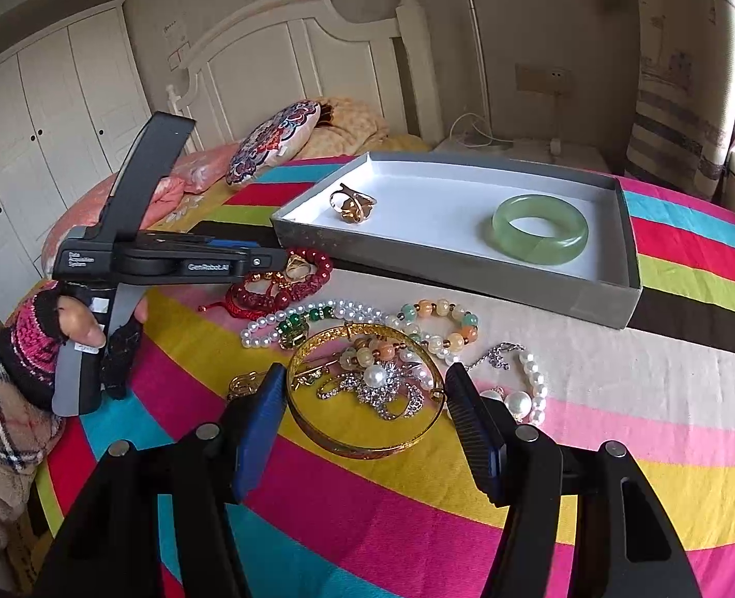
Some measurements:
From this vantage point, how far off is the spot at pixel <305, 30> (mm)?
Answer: 838 mm
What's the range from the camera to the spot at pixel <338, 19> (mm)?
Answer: 768 mm
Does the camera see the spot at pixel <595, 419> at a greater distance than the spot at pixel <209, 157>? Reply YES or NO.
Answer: NO
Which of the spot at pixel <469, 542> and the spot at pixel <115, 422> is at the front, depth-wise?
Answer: The spot at pixel <469, 542>
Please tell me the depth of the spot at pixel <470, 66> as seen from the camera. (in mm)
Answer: 748 mm
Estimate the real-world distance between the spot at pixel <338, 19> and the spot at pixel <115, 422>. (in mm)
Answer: 1201 mm
